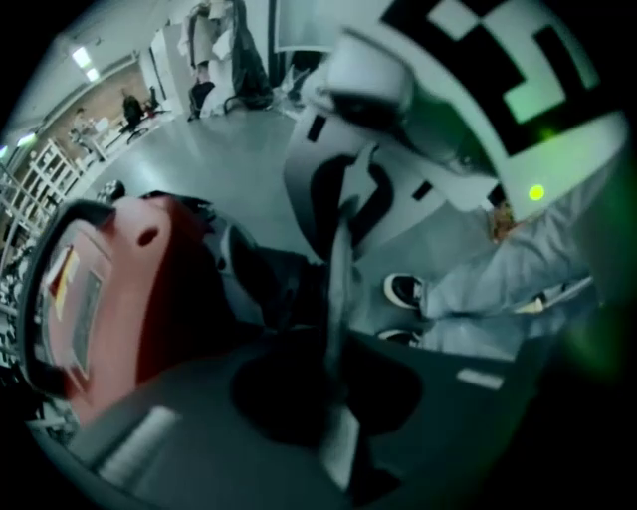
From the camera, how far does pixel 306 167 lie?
0.093 m

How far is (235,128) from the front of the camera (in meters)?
0.937

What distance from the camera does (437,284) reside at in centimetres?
45.1

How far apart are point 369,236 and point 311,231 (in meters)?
0.048

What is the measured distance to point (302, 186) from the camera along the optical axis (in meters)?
0.102

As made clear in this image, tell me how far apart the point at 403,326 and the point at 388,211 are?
53.8 centimetres

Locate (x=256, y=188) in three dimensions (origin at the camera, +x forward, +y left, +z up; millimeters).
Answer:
(682, 314, 334)

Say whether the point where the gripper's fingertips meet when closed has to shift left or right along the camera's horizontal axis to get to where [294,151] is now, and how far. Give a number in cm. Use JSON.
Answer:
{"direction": "left", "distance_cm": 2.5}

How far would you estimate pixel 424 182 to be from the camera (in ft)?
0.269

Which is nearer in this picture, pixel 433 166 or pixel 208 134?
pixel 433 166

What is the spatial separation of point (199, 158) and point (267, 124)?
0.628 meters

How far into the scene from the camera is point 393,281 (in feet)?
1.650

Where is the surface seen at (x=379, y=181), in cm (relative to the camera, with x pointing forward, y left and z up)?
(9.5, -4.3, 5.2)

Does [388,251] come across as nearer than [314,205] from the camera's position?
No

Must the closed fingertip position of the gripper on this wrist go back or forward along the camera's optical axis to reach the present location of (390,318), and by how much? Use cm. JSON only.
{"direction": "forward", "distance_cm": 37.3}

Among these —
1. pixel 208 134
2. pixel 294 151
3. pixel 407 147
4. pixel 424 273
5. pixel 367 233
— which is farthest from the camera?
pixel 208 134

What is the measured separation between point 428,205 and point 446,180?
21mm

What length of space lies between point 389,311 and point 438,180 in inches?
20.58

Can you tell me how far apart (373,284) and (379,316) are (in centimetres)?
11.6

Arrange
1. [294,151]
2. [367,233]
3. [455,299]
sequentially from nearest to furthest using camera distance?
[294,151], [367,233], [455,299]

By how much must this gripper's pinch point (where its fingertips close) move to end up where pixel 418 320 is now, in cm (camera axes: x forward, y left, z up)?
(38.0, -37.3, -19.5)

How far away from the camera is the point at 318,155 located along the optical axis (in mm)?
84

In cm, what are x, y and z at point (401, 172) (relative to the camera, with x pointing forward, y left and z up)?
(7.9, -5.1, 5.1)

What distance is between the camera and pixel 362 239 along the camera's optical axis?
0.116 metres

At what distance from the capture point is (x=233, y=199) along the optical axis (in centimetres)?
64.3

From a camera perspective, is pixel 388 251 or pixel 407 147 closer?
pixel 407 147

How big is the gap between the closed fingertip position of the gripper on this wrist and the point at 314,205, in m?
0.092
